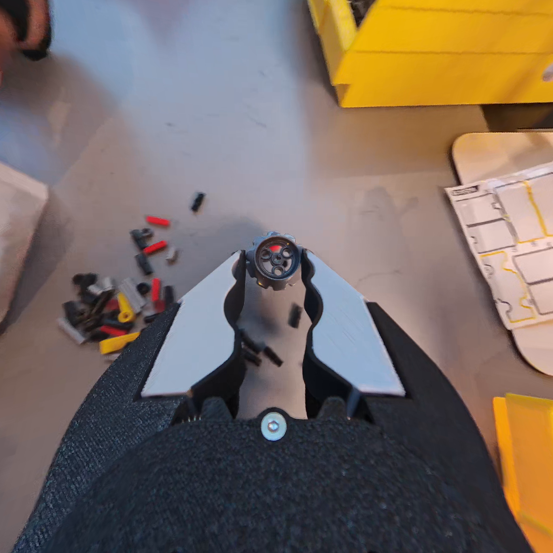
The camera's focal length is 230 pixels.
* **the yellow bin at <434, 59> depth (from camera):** 19 cm
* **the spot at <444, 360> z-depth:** 18 cm
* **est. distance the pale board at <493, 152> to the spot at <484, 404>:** 23 cm
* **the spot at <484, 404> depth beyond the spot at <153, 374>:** 10 cm
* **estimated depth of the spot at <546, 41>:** 18 cm
